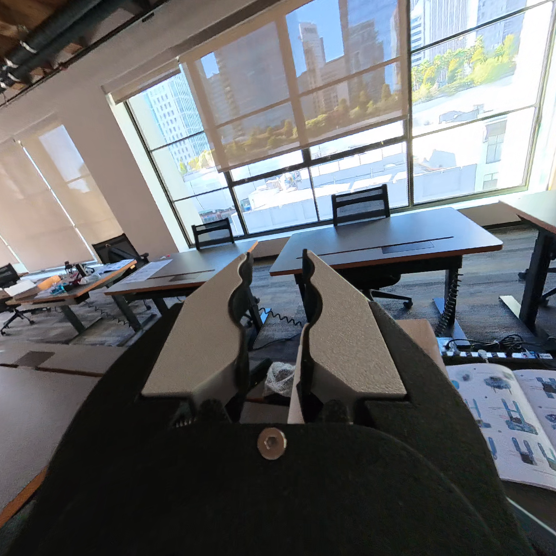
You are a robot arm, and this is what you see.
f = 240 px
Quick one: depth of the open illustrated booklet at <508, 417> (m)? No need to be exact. 0.6
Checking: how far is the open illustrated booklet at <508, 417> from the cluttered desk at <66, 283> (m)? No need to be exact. 3.3
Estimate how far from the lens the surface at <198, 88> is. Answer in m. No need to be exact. 3.1
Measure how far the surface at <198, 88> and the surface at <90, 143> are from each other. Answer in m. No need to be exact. 1.9
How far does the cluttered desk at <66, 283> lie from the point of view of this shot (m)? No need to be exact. 2.5
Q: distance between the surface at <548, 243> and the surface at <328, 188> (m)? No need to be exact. 2.4
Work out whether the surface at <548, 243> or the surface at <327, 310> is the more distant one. surface at <548, 243>
